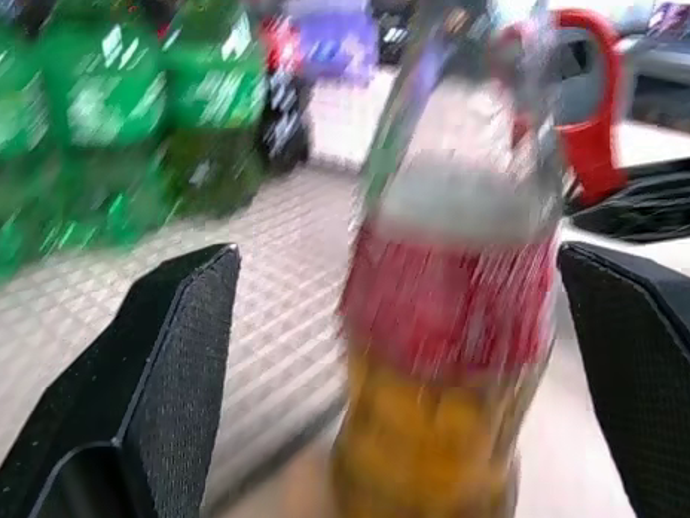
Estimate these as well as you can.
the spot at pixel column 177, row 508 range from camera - 0.071 meters
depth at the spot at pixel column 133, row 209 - 0.326 meters
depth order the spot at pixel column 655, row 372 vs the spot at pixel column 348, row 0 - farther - the spot at pixel column 348, row 0
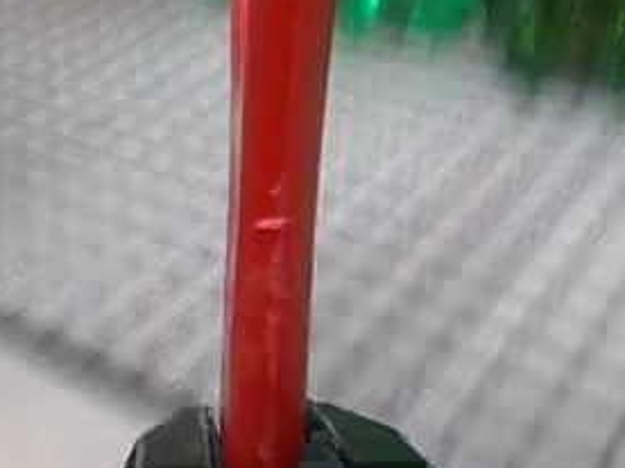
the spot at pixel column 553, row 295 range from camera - 0.215 meters
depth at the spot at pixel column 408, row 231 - 0.233 meters
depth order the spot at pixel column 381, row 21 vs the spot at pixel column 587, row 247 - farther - the spot at pixel column 381, row 21
